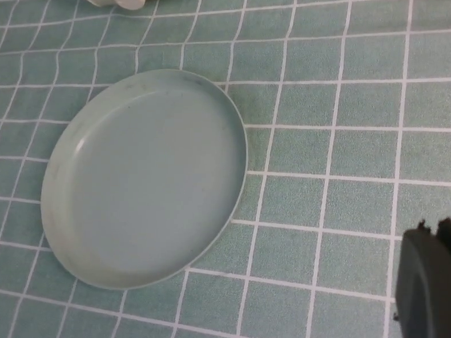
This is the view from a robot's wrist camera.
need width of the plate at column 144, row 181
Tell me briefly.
The plate at column 144, row 181 measures 19.5cm across.
